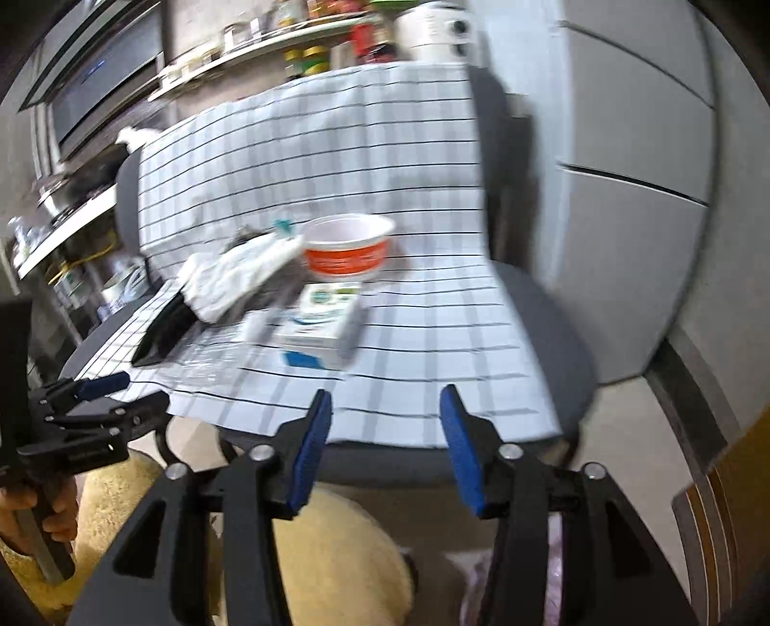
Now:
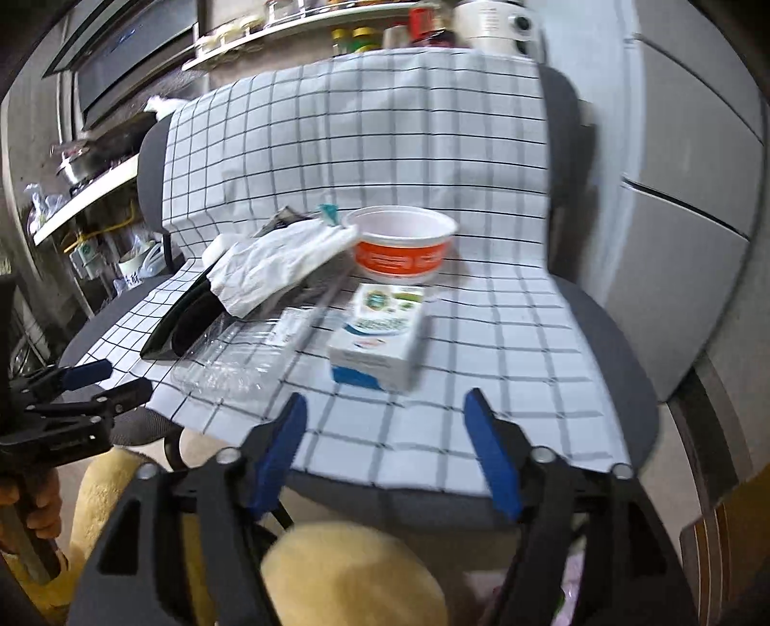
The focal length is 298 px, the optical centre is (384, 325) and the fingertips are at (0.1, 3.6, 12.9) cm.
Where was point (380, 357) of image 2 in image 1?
[316, 339]
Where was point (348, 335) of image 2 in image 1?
[292, 326]
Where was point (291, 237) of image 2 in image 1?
[250, 251]
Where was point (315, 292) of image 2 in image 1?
[271, 296]
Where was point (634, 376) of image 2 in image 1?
[566, 341]
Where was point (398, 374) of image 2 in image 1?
[333, 352]
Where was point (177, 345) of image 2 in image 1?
[161, 350]
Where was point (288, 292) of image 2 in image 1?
[250, 298]
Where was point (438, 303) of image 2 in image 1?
[378, 295]
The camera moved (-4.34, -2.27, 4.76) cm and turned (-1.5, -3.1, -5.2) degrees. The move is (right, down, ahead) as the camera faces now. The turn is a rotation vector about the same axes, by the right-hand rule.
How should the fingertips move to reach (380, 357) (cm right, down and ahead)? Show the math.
In image 1: (316, 339)
Lens distortion: small
Without the rotation = (316, 339) rotated by (1.5, 3.1, 5.2) degrees = (332, 326)
Shift in x = 332 − 380 = -48 px
Pixels from centre = 332 − 384 = -52 px
Depth = (focal length × move right − pixels from centre × move ahead) ÷ shift = (298 × (-4.34) − (-52) × 4.76) ÷ (-48) = (-1293.32 − (-247.52)) ÷ (-48) = -1045.8 ÷ (-48) = 21.8 cm
Right of the camera = (x − centre x) × depth ÷ focal length = (380 − 384) × 21.8 ÷ 298 = -0.3 cm
Down from the camera = (y − centre y) × depth ÷ focal length = (357 − 325) × 21.8 ÷ 298 = 2.3 cm
From the fingertips = (right, down, depth) − fingertips = (-0.3, 2.3, 21.8) − (0.1, 3.6, 12.9) = (-0.4, -1.3, 8.9) cm
Between the fingers? no
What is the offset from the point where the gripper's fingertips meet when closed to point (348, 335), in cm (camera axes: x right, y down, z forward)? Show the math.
In image 1: (292, 326)
Lens distortion: too large to triangulate
Estimated depth ≈ 24.1 cm
Right of the camera = (x − centre x) × depth ÷ focal length = (348 − 384) × 24.1 ÷ 298 = -2.9 cm
Down from the camera = (y − centre y) × depth ÷ focal length = (335 − 325) × 24.1 ÷ 298 = 0.8 cm
From the fingertips = (right, down, depth) − fingertips = (-2.9, 0.8, 24.1) − (0.1, 3.6, 12.9) = (-3.0, -2.8, 11.2) cm
Between the fingers? no
